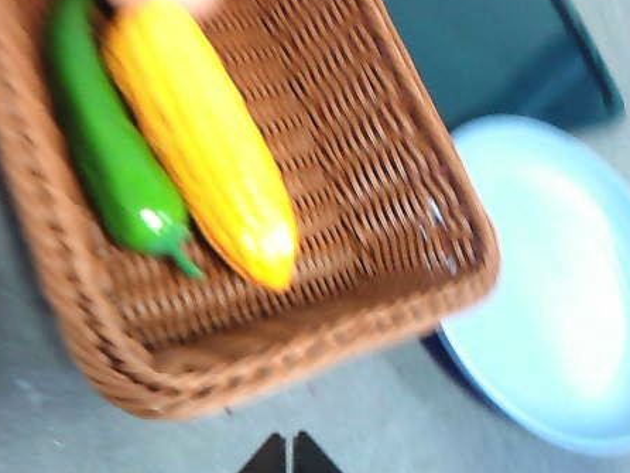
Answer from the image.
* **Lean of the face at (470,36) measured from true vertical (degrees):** 89
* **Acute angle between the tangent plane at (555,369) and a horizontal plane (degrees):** 1
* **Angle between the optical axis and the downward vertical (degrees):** 37
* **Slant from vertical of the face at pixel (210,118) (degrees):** 75
